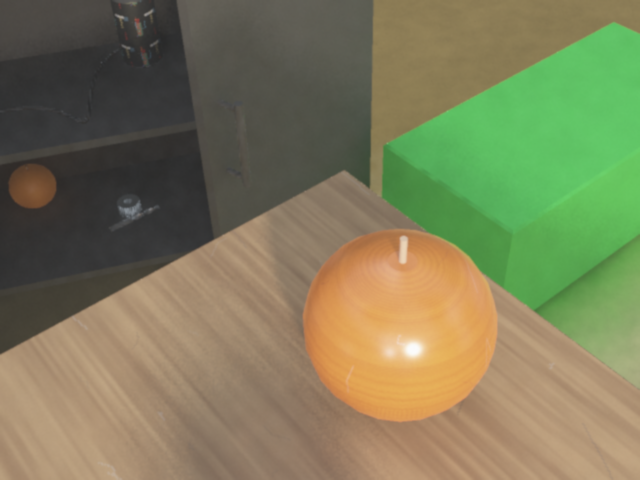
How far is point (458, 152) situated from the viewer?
1270 mm

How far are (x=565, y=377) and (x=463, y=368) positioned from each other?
66mm

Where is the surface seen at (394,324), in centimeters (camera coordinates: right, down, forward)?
(2.4, 2.7, 27.0)

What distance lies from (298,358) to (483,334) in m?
0.083

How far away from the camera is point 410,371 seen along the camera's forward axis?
0.892 ft

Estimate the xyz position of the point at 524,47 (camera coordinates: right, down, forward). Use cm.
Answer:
(46.0, -43.3, 190.5)

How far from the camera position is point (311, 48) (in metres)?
1.113

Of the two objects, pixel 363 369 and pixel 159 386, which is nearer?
pixel 363 369

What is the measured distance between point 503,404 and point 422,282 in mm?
71

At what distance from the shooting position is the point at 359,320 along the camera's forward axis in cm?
27.4

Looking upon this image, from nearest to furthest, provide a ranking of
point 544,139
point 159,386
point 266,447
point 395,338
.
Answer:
point 395,338 → point 266,447 → point 159,386 → point 544,139

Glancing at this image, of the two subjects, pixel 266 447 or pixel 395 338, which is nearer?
pixel 395 338

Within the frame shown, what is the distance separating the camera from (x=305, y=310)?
299 millimetres

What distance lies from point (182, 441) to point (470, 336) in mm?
112

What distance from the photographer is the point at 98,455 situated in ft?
0.998

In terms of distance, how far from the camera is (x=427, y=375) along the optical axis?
0.273 m

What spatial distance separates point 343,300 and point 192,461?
0.082 metres

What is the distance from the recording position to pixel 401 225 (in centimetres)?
38.8

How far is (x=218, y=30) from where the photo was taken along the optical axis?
94.3 cm

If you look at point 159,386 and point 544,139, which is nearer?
point 159,386

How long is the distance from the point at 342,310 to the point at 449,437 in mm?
68

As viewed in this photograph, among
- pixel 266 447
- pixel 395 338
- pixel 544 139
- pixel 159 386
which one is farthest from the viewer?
pixel 544 139

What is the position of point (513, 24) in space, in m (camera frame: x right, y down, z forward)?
(0.452, -0.503, 1.979)
